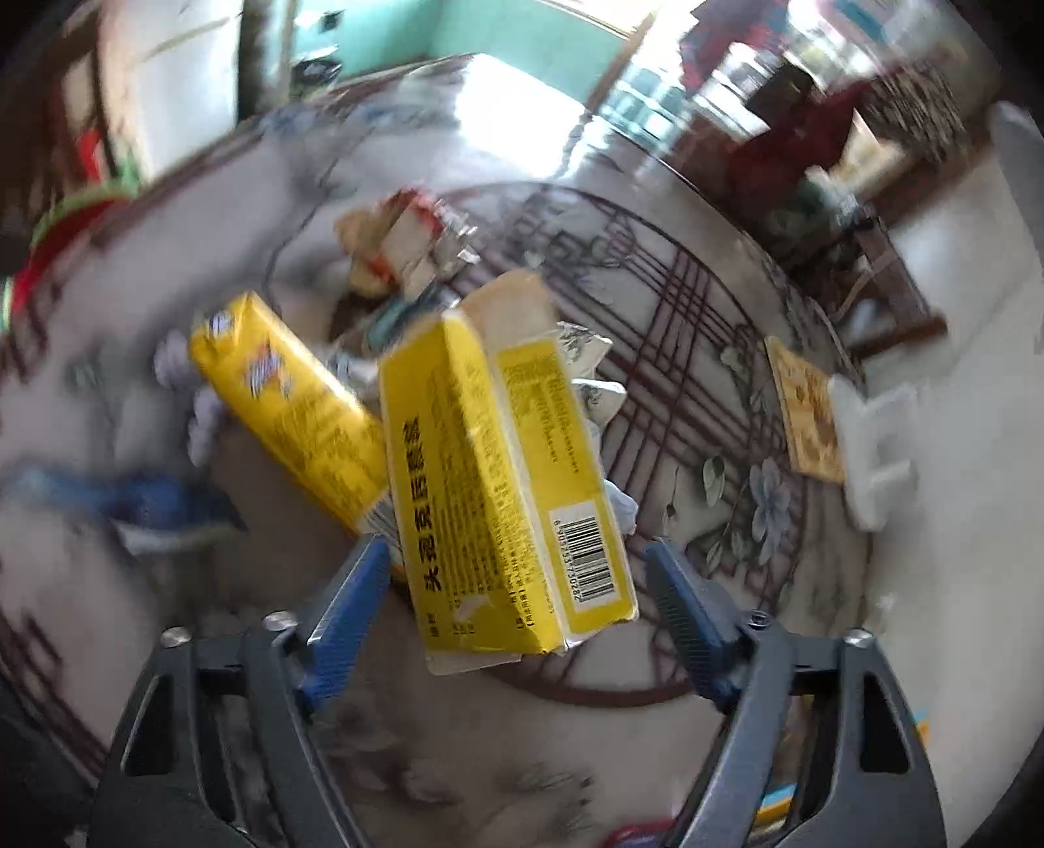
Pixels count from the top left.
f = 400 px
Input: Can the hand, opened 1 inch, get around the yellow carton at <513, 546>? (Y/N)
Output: N
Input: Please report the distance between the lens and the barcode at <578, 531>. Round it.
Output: 12 centimetres
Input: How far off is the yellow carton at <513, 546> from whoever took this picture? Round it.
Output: 11 centimetres
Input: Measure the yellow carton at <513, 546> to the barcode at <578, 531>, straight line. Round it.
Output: 3 centimetres
